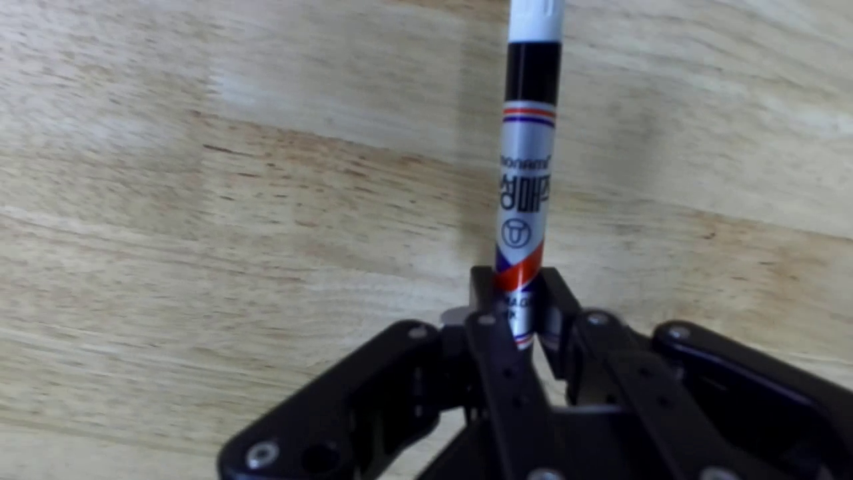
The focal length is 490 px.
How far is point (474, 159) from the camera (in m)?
0.186
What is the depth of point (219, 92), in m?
0.180
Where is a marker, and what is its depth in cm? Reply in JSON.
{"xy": [534, 41], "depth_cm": 13.9}
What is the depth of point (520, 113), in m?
0.144
